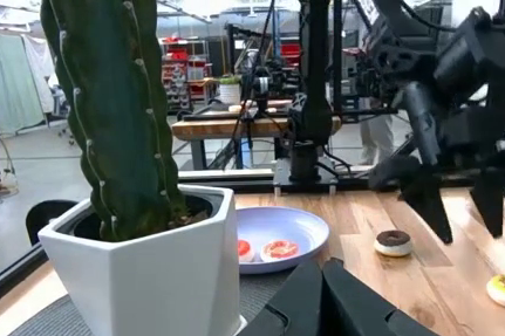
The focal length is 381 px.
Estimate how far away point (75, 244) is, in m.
0.238
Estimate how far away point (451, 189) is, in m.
0.727
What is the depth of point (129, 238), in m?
0.274
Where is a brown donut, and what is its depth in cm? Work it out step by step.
Location: (392, 244)
Edges: (374, 243), (411, 243)
Size in pixels = 411 − 374 = 37 px
True size ≈ 4.7 cm
Depth = focal length × true size ÷ size in pixels = 381 × 4.7 ÷ 37 = 48.4 cm
